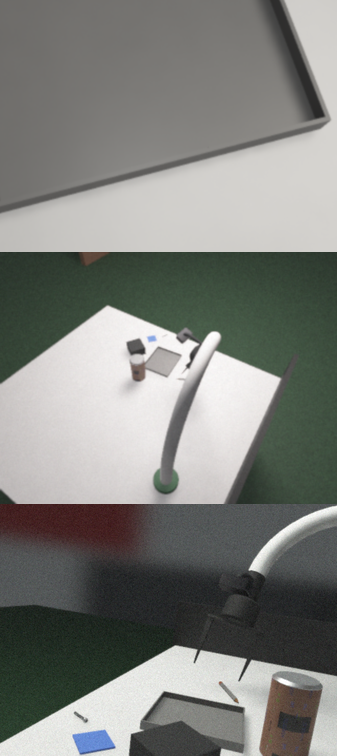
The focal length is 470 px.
Input: How far is the spot at pixel column 46, row 242 from me, looking through this camera? Report lengths in cm. Digits only.
Output: 21.6
Input: Find the depth of the tray located at column 125, row 49. Report lengths in cm. Digits only.
Output: 24.3
Input: depth from camera for the spot at pixel column 222, row 88
Report lengths in cm. Digits only.
Output: 24.0
Input: Estimate how far from the lens the spot at pixel column 58, row 138 is. Report lengths in cm. Digits only.
Output: 22.7
Input: how far apart the spot at pixel column 222, row 88 and the tray located at column 125, row 49
Report lengths in cm. Digits only.
Output: 5.3
Input: Less than 54 cm between the lens and the spot at pixel column 196, row 31?
Output: Yes.
